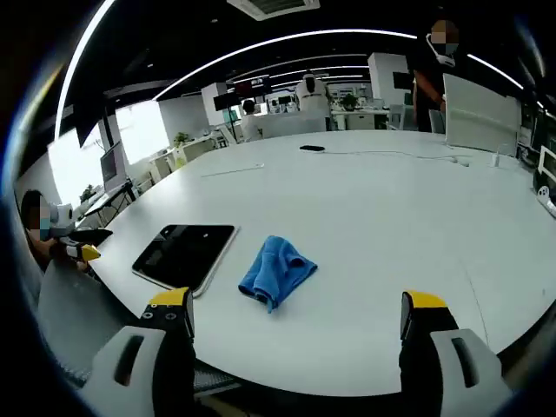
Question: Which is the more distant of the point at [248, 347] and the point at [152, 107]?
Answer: point at [152, 107]

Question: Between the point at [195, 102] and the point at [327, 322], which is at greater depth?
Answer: point at [195, 102]

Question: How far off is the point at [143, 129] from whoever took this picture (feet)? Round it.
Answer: 11

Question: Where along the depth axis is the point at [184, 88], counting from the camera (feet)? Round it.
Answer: 13

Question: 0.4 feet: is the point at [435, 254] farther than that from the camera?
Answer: Yes.

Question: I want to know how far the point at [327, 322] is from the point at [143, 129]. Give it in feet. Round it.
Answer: 17

